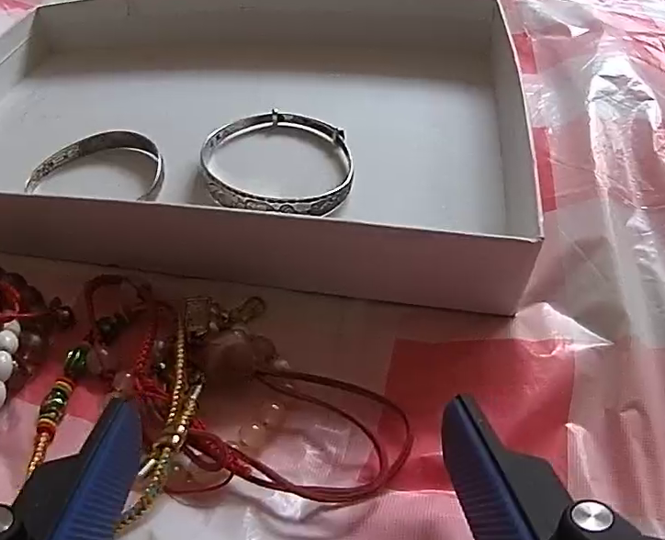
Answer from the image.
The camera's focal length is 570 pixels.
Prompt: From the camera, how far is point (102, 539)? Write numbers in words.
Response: Eight centimetres.

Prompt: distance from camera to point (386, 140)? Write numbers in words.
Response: Twenty-four centimetres.

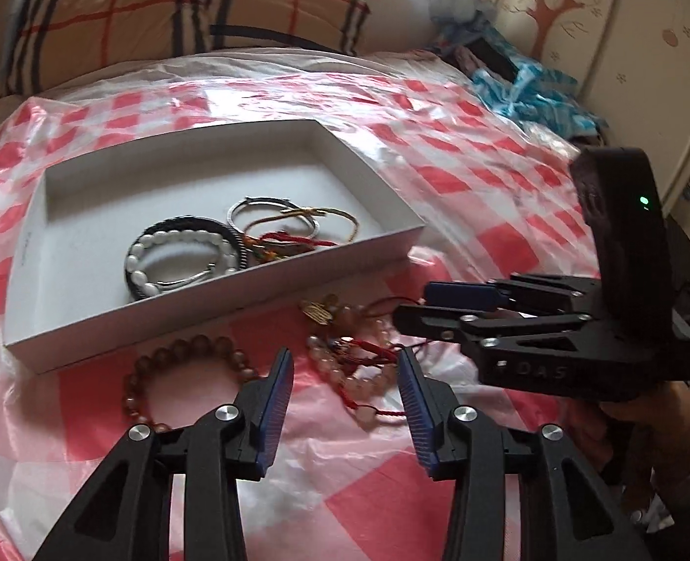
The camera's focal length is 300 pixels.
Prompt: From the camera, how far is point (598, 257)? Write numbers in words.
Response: Twelve centimetres.

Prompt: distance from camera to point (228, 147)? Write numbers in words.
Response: Twenty-six centimetres.

